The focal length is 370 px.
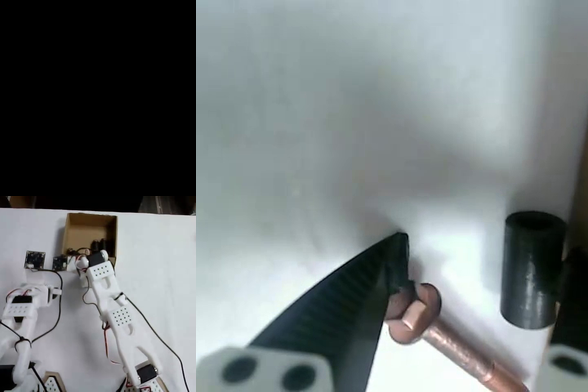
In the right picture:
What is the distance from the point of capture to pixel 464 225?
144mm

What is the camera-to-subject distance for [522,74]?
0.12m

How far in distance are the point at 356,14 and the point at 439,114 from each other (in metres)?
0.04

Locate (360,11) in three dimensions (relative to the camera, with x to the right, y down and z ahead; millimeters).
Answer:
(-9, -56, 113)

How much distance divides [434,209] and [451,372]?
0.289 feet

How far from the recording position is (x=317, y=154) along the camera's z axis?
13.2cm

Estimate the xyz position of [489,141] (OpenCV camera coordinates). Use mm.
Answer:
(35, -20, 131)

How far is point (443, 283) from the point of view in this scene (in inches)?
6.06

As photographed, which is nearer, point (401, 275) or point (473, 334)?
point (401, 275)

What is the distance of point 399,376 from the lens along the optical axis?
0.18 metres

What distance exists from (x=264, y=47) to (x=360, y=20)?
3.1cm

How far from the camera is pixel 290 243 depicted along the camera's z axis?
14.6cm

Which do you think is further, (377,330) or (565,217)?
(565,217)

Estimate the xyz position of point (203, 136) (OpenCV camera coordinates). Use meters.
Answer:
(-0.063, -0.020, 0.130)

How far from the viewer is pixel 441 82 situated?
12.3cm

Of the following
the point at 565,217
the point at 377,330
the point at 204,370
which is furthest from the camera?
the point at 565,217

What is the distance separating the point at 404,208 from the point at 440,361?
0.270 feet

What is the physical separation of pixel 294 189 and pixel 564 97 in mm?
102

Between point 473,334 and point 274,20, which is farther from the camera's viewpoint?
point 473,334

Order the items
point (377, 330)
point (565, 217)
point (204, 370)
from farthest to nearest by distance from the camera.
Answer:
point (565, 217), point (377, 330), point (204, 370)

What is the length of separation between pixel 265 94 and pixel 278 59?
12 mm

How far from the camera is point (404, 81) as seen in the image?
12.3cm

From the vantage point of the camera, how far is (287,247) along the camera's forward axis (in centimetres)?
14.7
